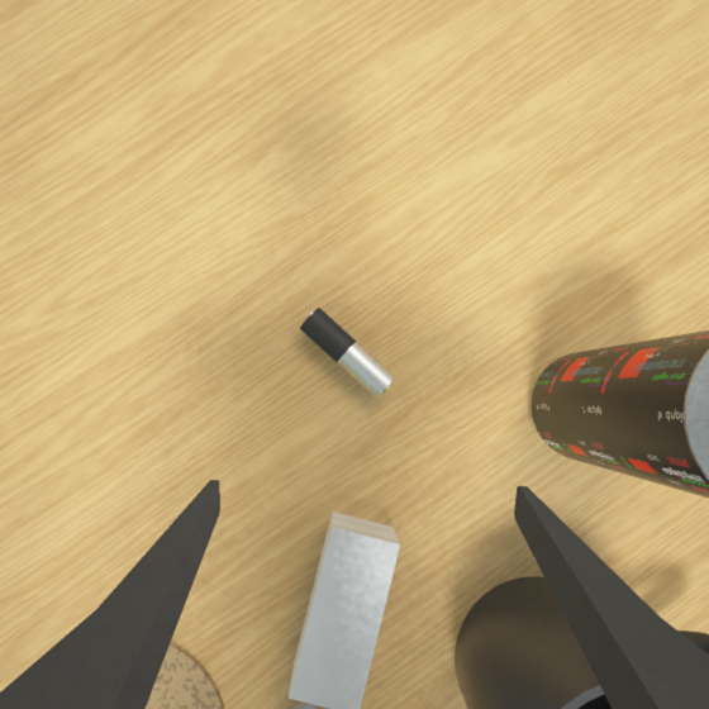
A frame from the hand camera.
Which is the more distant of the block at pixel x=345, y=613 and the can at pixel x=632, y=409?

The block

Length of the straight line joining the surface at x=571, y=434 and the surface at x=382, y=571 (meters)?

About 0.098 m

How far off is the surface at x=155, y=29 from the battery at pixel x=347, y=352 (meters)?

About 0.193 m

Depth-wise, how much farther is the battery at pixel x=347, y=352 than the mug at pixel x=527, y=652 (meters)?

About 0.055 m

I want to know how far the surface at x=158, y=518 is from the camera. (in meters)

About 0.276 m

